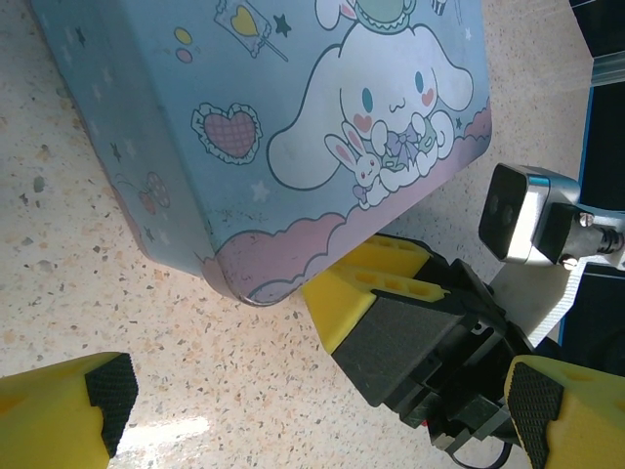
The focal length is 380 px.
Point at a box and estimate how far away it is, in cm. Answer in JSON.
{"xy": [264, 132], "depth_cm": 10.4}
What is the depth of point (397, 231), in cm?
27.9
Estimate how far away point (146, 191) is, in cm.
11.7
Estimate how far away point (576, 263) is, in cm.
16.0
